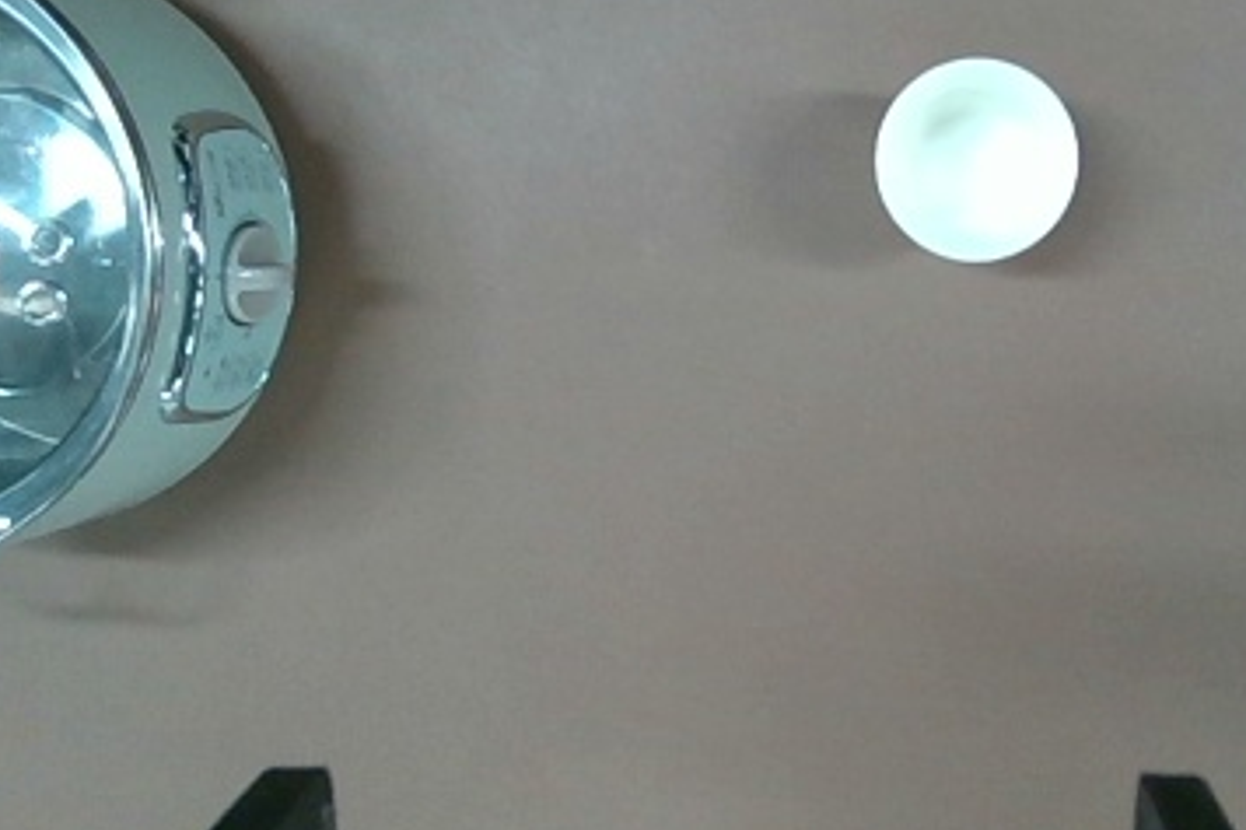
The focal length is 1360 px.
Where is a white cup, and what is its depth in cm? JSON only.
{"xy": [974, 141], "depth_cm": 53.8}
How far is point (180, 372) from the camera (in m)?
0.510
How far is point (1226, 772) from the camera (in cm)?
62.0
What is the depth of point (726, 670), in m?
0.624
